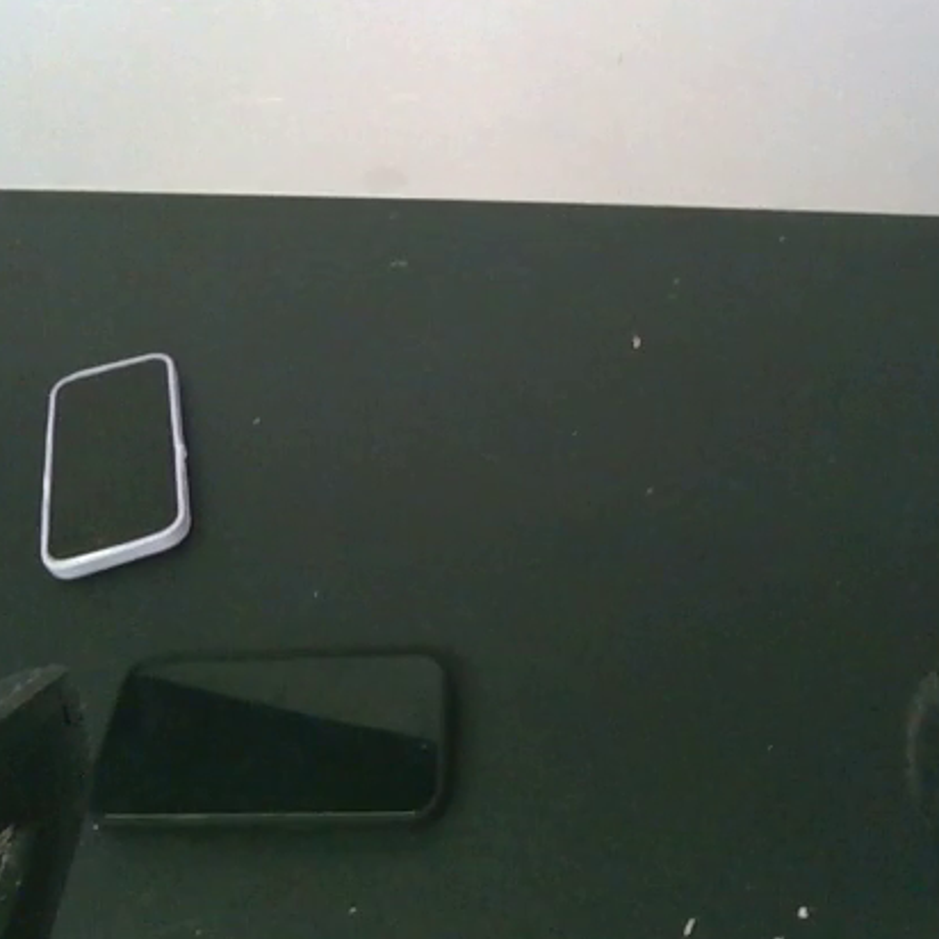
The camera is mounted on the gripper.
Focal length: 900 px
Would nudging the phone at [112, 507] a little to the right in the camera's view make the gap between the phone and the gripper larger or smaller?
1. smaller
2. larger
1.
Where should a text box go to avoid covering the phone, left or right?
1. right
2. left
1.
